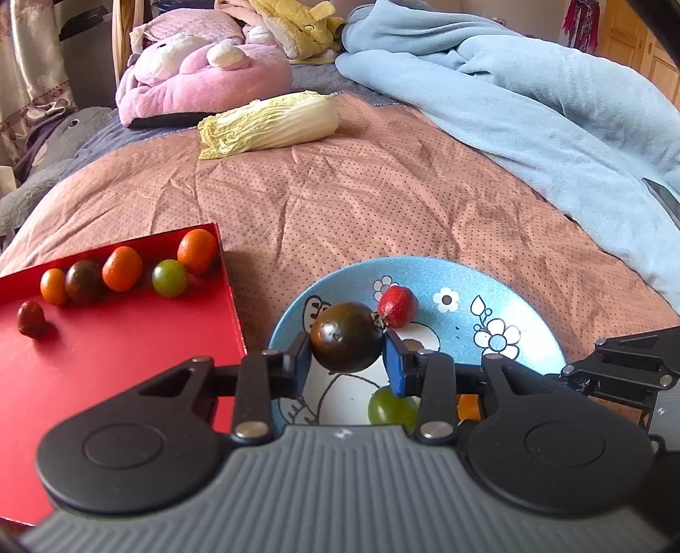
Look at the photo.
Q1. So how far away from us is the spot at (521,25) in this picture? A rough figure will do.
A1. approx. 71 in

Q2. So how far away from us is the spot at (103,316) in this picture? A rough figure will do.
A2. approx. 8 in

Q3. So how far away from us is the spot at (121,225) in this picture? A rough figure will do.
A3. approx. 12 in

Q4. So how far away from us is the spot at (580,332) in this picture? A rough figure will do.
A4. approx. 9 in

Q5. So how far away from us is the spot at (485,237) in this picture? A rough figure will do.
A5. approx. 12 in

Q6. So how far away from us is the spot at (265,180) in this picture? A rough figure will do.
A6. approx. 14 in

